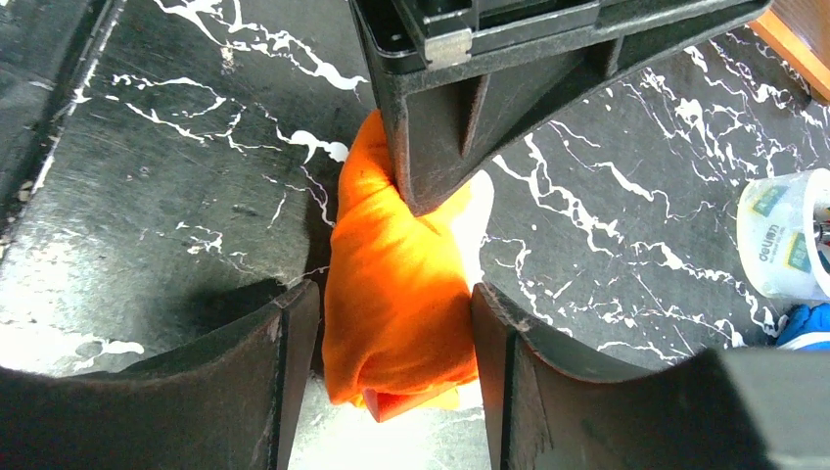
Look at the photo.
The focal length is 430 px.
If this picture were projected onto a translucent screen, which side would the orange strip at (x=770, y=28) be on for someone watching from behind it: left or right?
=> left
Suppose the robot wants the orange strip dead centre in its view. Should it rotate the camera left or right?
=> right
